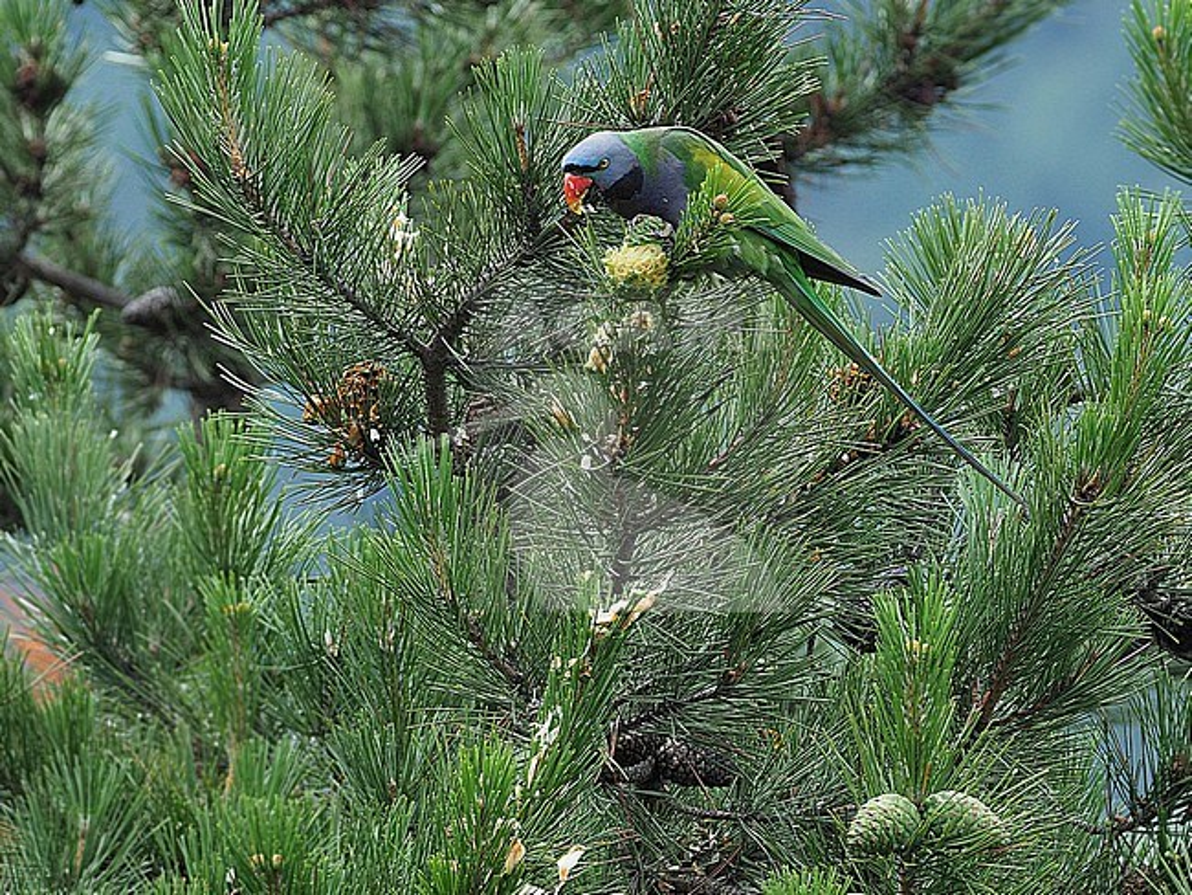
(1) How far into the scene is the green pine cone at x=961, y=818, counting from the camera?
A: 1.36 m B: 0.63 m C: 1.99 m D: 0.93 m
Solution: A
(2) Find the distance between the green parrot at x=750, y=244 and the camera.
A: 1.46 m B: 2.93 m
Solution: A
